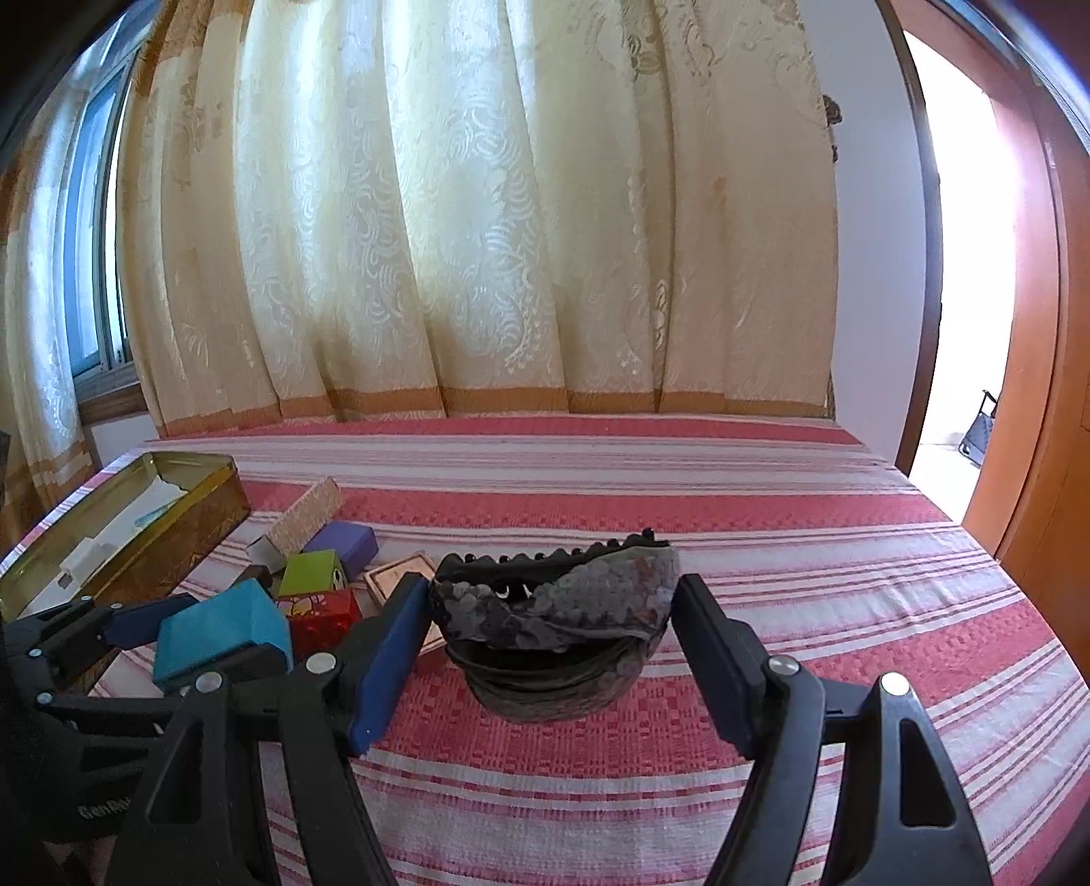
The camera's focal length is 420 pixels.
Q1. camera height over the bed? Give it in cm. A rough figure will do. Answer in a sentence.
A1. It's 17 cm up.

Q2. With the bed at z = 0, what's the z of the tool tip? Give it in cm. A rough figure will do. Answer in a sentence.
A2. The tips are 8 cm up.

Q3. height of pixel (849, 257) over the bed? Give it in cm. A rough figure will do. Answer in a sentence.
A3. Its height is 23 cm.

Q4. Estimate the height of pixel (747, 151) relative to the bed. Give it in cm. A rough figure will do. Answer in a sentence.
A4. Its height is 33 cm.

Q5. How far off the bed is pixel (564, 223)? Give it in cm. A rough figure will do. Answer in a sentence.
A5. It's 22 cm up.

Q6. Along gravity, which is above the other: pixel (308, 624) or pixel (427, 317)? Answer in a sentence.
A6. Pixel (427, 317) is higher.

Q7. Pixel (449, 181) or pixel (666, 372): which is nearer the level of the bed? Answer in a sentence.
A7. It's pixel (666, 372).

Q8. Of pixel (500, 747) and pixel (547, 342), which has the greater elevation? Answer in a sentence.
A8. Pixel (547, 342) is higher.

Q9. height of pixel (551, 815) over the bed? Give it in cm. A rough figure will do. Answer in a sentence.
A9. It's 0 cm up.

